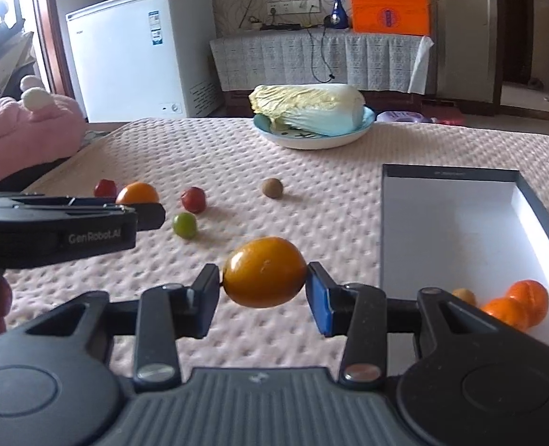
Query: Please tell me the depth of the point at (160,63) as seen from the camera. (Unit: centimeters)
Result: 174.5cm
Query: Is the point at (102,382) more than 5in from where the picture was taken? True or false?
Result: false
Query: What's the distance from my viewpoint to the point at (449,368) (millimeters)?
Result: 57mm
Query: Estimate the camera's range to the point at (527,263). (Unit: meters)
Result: 0.271m
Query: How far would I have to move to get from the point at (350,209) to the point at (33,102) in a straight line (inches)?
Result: 21.5in
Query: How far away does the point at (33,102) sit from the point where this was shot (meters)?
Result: 0.482m
